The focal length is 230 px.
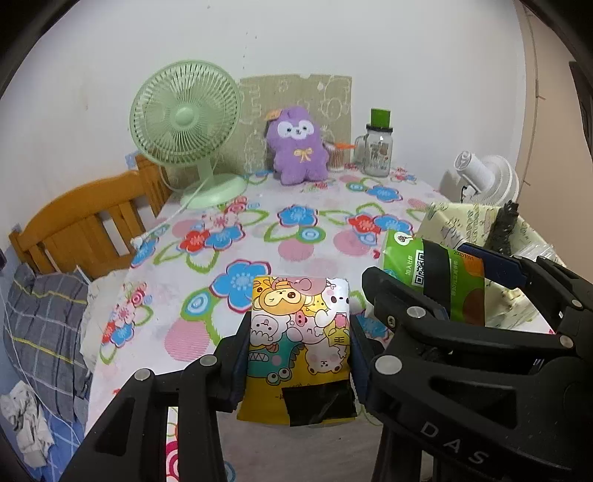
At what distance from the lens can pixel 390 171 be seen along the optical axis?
0.601m

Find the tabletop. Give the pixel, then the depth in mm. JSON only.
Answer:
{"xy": [296, 237], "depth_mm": 362}

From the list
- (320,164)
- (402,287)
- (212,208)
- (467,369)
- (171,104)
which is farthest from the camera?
(320,164)

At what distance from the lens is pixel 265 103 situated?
506 millimetres

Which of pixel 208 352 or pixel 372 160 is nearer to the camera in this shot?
pixel 208 352

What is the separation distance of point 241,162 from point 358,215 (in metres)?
0.388

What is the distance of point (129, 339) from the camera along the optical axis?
0.722 feet

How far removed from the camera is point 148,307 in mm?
259

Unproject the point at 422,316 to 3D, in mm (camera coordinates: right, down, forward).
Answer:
(44, 20, 71)

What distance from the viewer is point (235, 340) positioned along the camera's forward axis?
3.60 inches

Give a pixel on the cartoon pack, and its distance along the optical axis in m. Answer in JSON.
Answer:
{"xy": [300, 334], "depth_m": 0.098}

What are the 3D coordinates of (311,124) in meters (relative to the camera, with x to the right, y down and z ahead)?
(0.031, -0.344, 0.509)

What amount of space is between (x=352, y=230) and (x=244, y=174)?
1.282 ft

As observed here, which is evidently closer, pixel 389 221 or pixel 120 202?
pixel 389 221

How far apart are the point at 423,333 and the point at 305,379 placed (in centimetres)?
5.2

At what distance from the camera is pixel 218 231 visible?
0.391 m

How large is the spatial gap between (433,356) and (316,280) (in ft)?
0.223

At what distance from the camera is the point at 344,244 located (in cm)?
34.5

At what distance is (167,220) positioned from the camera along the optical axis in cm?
43.7
